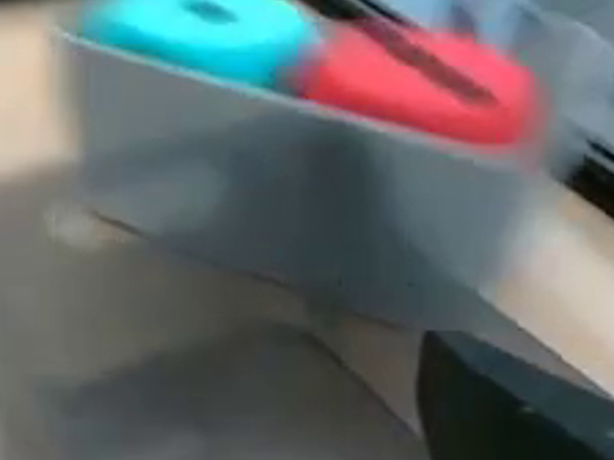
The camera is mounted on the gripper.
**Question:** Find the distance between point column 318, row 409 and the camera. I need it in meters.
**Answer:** 0.301 meters

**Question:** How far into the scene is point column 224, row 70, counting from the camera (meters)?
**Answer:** 0.330 meters

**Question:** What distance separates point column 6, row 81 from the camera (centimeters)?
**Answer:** 46.7 centimeters

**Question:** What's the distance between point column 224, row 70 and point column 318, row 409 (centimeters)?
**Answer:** 12.6 centimeters

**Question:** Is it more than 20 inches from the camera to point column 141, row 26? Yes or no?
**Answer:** no

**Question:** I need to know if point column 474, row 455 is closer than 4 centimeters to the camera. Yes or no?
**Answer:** no

